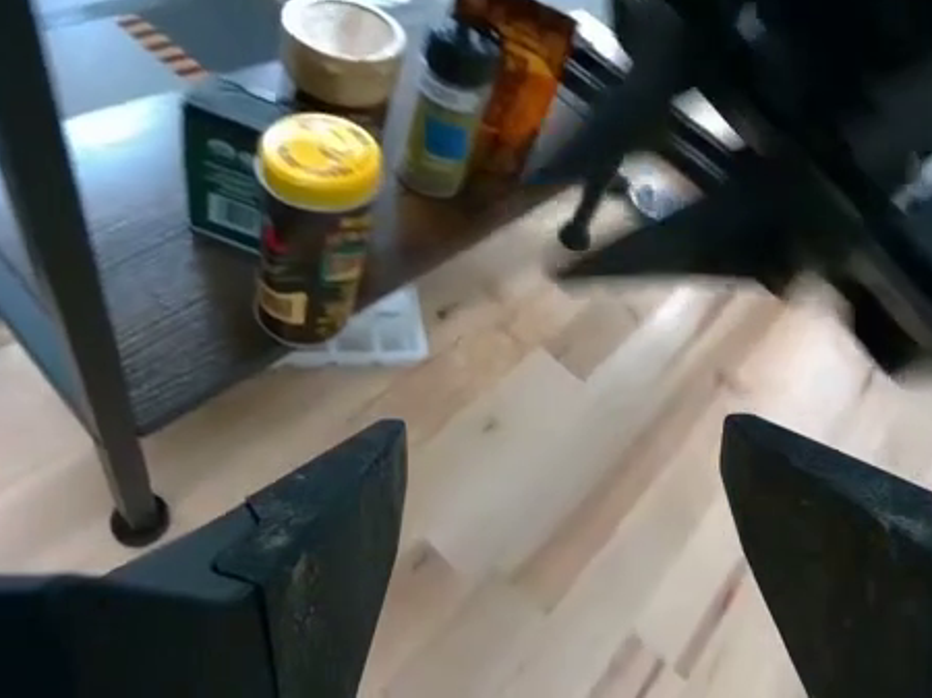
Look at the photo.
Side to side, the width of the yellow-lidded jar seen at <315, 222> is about 4.6 centimetres.
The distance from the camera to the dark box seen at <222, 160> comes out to 32.8 centimetres.
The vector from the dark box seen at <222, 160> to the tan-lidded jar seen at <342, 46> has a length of 8.1 centimetres.
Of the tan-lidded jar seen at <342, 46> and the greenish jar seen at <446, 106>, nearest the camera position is the tan-lidded jar.
